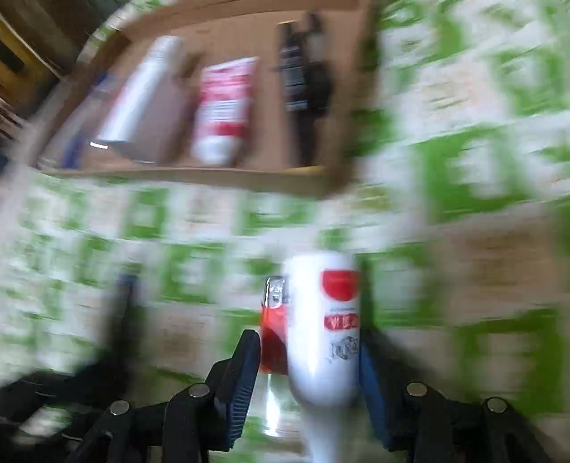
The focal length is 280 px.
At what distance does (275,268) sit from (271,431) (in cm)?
8.3

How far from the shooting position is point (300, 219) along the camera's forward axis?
0.142m

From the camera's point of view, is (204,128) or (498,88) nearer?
(498,88)

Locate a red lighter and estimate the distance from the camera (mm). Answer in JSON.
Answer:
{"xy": [272, 335], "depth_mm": 108}

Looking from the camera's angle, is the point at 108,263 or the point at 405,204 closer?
the point at 405,204

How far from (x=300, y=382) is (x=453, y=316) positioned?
6.7 centimetres

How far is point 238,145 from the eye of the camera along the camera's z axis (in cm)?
14.9

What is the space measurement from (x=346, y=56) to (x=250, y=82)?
0.068 m

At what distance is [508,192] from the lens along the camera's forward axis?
77 millimetres

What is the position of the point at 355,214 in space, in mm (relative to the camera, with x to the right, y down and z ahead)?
(35, -9, 133)

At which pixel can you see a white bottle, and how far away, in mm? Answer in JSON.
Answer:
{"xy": [326, 322], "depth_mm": 93}

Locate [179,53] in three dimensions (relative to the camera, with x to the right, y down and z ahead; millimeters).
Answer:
(-86, -144, 174)

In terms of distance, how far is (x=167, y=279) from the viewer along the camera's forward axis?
15.1 cm

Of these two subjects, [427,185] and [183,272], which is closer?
[427,185]

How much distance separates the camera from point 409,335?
104 millimetres

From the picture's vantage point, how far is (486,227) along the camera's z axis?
8.4 cm

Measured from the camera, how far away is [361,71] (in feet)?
0.510

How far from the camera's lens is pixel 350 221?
133 mm

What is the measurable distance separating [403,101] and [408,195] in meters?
0.059
